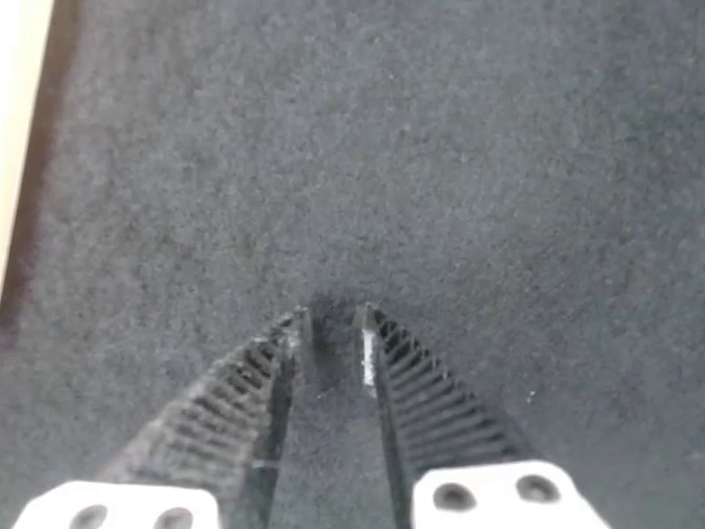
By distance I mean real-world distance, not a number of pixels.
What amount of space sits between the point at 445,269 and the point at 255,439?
0.063 metres

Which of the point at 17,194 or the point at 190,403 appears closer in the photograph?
the point at 190,403

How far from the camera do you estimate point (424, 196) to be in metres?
0.122

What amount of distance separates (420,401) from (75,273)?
3.26 inches

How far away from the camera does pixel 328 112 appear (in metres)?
0.116

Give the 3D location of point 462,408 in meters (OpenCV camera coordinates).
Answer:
(0.020, 0.026, 0.094)

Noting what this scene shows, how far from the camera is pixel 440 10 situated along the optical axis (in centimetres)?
11.4

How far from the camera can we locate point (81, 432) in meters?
0.127

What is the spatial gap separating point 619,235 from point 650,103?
0.032 meters

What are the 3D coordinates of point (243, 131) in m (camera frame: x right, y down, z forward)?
(-0.024, -0.030, 0.115)

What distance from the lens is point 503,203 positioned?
0.124 meters

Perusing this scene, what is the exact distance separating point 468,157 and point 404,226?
2.2 cm

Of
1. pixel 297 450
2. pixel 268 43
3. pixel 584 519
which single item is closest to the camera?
pixel 584 519

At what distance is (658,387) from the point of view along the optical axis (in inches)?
5.45

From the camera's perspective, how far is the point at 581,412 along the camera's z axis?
138 millimetres

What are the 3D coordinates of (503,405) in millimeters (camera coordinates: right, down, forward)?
(39, 37, 136)

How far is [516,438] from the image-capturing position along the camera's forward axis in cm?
8.7

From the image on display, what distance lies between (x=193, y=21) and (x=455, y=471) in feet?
0.333

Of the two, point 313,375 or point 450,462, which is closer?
point 450,462

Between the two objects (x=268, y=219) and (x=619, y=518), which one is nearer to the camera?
(x=268, y=219)

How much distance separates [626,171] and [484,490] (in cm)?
8.8

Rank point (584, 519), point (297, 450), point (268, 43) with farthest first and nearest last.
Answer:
point (297, 450) > point (268, 43) > point (584, 519)

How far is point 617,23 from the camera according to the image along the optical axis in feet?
0.386
